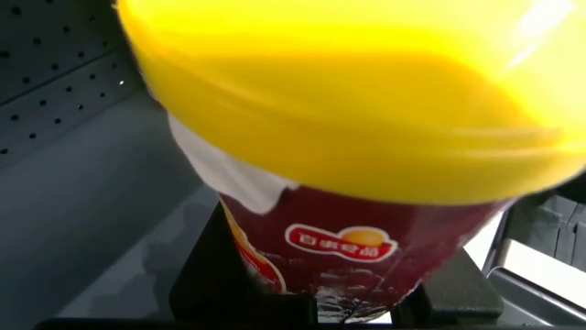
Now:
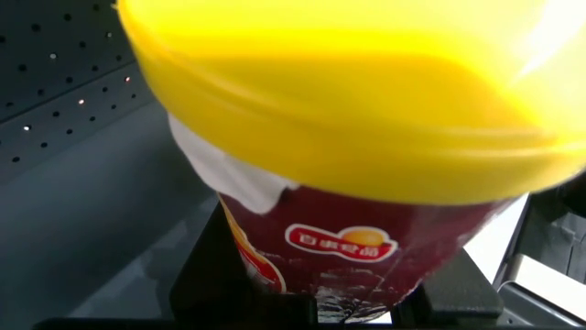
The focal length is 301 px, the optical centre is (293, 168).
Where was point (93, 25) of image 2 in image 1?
[77, 8]
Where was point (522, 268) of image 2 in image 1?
[510, 252]
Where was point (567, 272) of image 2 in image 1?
[554, 255]
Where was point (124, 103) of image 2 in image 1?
[112, 91]
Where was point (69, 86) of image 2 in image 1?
[55, 73]
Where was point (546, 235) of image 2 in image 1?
[532, 218]
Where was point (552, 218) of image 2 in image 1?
[538, 202]
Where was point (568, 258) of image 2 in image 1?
[555, 240]
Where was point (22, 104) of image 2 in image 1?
[3, 93]
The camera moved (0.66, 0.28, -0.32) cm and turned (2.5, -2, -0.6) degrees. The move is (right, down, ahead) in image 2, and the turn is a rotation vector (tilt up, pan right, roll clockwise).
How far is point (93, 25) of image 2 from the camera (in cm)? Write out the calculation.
Match in image 1: (77, 8)
Lens distortion: small
Without the rotation = (77, 8) rotated by (-2.5, 2, 0.6) degrees = (98, 26)
Parallax in x = 98 - 93 = 5 px, too small to triangulate
Estimated depth ≈ 27.1 cm
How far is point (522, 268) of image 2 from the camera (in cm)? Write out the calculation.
Match in image 1: (510, 252)
Lens distortion: small
Without the rotation = (510, 252) rotated by (-2.5, 2, 0.6) degrees = (529, 271)
Parallax in x = 529 - 522 = 7 px, too small to triangulate
Estimated depth ≈ 37.0 cm
